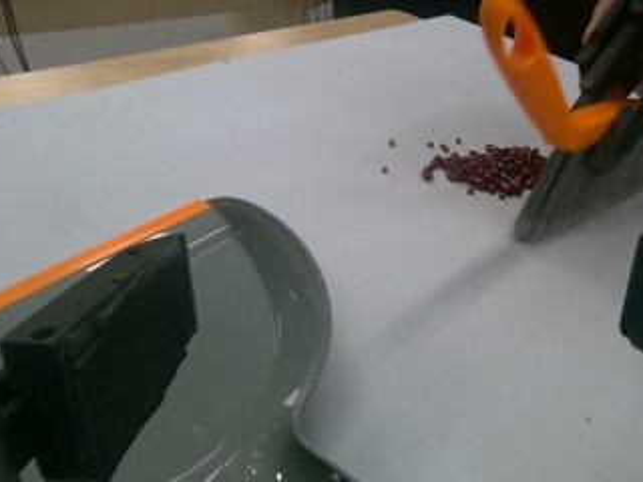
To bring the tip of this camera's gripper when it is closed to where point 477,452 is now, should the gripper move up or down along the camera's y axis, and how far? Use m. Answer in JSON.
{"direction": "down", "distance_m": 0.085}

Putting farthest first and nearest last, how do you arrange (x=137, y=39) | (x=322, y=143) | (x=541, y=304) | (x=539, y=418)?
(x=137, y=39) → (x=322, y=143) → (x=541, y=304) → (x=539, y=418)

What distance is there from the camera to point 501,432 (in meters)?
0.179

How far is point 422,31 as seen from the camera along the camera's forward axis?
583 millimetres

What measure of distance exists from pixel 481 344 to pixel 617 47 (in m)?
0.207

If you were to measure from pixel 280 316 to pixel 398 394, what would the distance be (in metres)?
0.066

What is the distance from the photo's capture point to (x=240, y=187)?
290 millimetres

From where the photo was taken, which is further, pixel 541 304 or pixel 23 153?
pixel 23 153

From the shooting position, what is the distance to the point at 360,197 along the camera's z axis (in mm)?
293

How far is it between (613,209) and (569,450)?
8.19 inches

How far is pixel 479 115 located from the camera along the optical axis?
0.402 metres

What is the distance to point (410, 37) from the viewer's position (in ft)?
1.815

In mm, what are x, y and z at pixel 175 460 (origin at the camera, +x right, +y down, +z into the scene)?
(-53, 81, 165)

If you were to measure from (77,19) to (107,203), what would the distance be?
138.7 centimetres

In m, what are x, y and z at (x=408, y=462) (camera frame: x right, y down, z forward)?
(0.035, 0.088, 0.169)

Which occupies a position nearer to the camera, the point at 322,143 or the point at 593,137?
the point at 593,137

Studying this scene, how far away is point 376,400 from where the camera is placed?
18.7cm

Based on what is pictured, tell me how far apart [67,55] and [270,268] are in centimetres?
149.1

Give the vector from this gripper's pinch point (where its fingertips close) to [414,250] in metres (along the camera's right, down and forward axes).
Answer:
(0.036, 0.003, 0.149)

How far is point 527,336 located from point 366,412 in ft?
0.317

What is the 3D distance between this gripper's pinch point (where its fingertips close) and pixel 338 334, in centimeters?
11.1

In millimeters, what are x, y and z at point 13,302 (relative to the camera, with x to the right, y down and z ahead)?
(-136, 27, 206)

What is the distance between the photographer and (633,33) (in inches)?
9.82

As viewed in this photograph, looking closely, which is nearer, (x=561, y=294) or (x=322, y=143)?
(x=561, y=294)

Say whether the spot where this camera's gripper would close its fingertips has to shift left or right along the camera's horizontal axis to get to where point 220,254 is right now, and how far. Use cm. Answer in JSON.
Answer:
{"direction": "left", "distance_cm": 7.4}

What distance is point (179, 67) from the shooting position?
0.452 metres

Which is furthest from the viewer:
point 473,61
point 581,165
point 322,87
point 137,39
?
point 137,39
